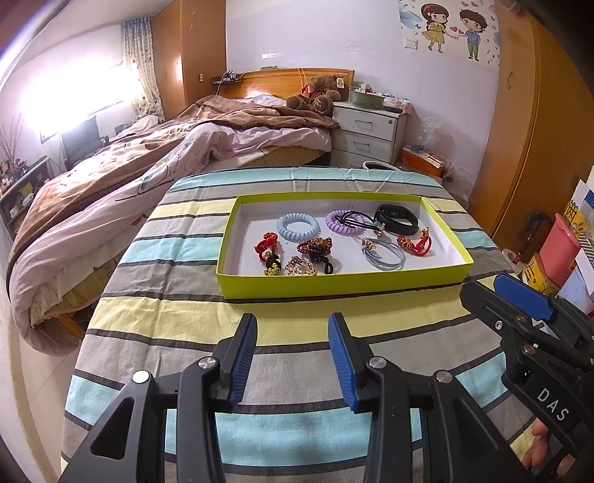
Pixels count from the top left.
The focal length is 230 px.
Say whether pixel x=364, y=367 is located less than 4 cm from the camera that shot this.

no

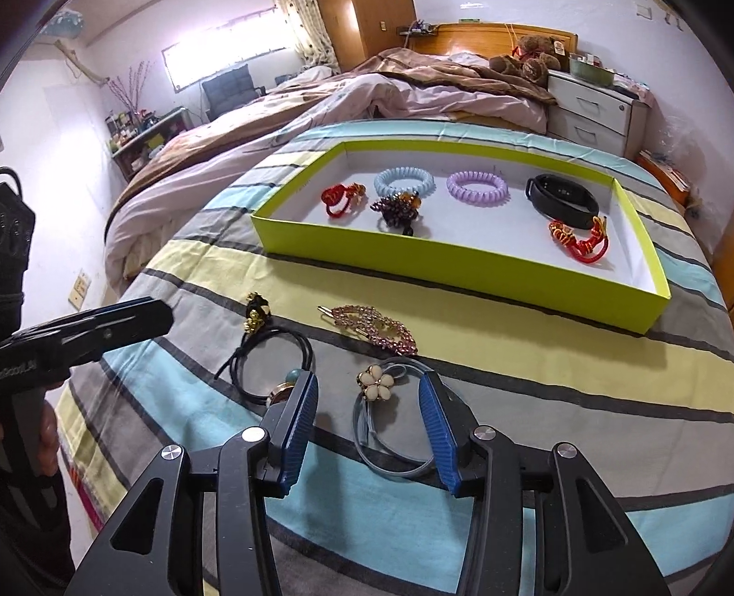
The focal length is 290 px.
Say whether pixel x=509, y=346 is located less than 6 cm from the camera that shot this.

no

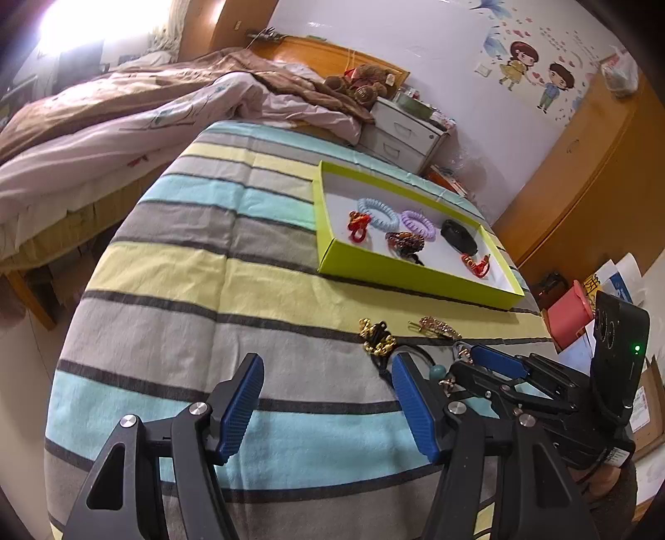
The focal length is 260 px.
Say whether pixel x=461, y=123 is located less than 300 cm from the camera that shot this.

yes

